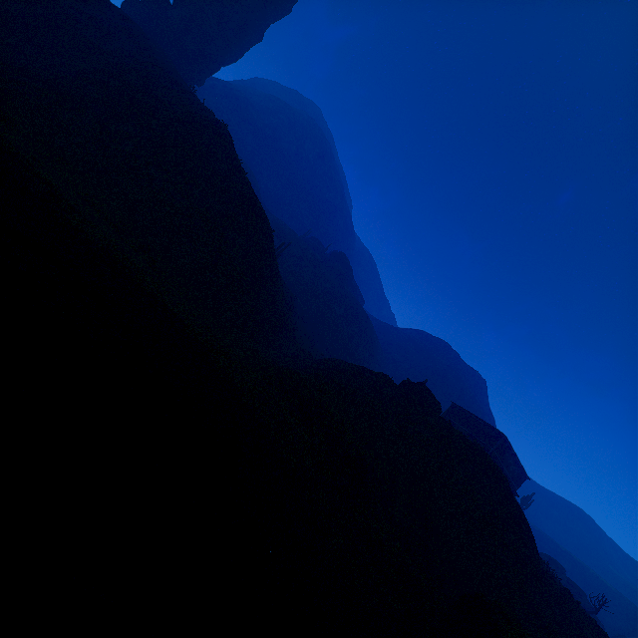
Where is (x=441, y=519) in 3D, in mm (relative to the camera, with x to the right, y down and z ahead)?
(7142, 11748, 18656)

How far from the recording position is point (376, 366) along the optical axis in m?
66.1

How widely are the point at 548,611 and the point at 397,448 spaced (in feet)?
43.9

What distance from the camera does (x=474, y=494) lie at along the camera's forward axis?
2102 cm

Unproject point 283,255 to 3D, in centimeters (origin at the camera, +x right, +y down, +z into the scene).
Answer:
(-682, -1220, 6150)

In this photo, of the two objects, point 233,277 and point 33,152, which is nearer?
point 33,152

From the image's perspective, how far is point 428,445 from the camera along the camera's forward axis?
22.6 metres

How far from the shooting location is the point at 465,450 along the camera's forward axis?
2367cm

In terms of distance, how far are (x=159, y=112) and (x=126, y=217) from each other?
12291 millimetres

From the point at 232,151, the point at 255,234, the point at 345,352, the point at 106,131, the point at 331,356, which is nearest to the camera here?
the point at 106,131

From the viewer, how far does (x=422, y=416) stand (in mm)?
25297

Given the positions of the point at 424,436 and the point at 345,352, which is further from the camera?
the point at 345,352

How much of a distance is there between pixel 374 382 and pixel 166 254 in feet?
64.1

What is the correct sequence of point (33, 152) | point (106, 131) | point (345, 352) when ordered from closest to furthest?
point (33, 152) < point (106, 131) < point (345, 352)

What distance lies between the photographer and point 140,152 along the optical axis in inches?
884

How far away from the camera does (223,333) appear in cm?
2109

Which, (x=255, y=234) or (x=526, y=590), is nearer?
(x=526, y=590)

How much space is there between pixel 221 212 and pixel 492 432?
3856cm

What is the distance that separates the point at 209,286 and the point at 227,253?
358 cm

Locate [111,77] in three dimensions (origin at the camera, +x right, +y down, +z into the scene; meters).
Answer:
(-16.50, -19.19, 25.33)

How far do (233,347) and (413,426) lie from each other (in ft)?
46.9

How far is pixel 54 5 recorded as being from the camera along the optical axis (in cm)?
2723

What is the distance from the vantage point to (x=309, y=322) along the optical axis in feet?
178
